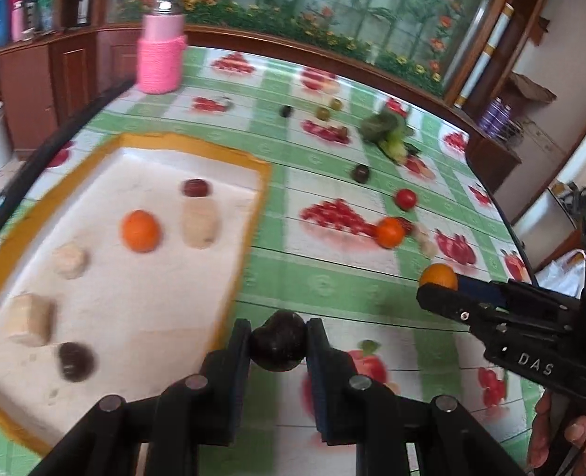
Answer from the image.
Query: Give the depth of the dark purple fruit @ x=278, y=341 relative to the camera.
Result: about 10.5 centimetres
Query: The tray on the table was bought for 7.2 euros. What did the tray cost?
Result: 7.2 euros
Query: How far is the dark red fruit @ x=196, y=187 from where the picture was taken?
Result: about 27.4 centimetres
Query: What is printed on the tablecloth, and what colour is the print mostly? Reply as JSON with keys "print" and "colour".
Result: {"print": "fruit", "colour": "red"}
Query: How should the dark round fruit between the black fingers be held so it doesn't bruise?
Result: Gently, with a light grip
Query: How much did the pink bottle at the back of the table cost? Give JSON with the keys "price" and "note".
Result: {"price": null, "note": "can't tell from the photo"}
